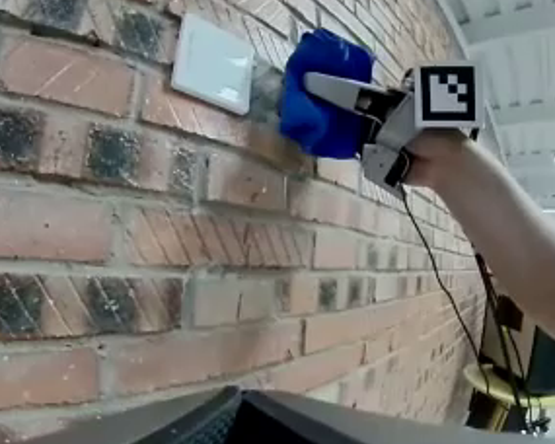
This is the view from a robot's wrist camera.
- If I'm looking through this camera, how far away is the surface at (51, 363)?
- 6.7 inches
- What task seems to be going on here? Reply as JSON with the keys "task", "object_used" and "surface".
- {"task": "wiping", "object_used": "blue cloth", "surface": "brick wall"}
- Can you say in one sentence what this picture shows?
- It shows a gripper device on a person's arm holding a blue cloth against a brick wall, next to a white square plate.
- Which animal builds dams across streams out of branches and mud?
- Beavers build dams out of branches and mud.
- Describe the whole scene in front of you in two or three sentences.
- A brick wall fills most of the view, with a white square plate mounted on it, and some of the bricks have dark speckled patches or diagonal lines. A person's arm reaches in from the right, with a gripper device bearing a black-and-white square marker that holds a bundled blue cloth against the wall. A pale ceiling is visible at the upper right, and dark cables hang down on the right side.
